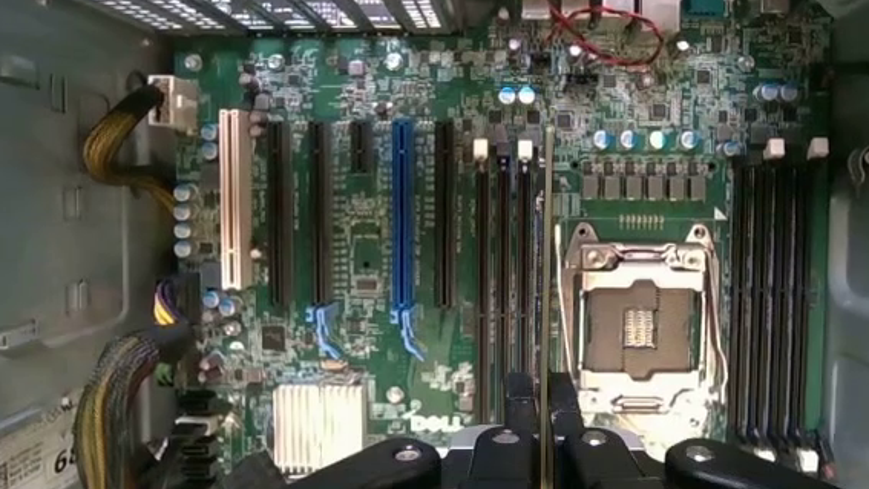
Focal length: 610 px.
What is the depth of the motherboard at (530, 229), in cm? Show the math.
True span ≈ 31.6 cm
Endpoints: (175, 249), (824, 213)
Span in the image = sqrt((824 - 175)^2 + (249 - 213)^2) = 650 px
Depth = focal length * true span / span in the image = 610 * 31.6 / 650 = 29.7 cm
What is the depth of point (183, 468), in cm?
29.6
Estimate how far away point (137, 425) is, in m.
0.291
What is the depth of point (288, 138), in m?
0.294
